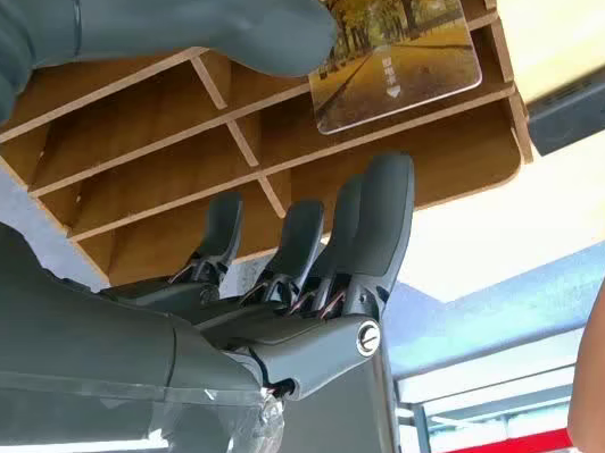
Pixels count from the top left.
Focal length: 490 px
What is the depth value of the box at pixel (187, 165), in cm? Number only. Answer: 20
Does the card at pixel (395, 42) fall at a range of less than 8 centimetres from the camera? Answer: No
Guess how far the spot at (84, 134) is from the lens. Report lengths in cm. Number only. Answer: 20
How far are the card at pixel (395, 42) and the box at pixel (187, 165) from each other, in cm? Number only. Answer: 10
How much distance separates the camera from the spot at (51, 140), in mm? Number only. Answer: 207
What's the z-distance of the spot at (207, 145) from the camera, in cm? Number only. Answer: 20
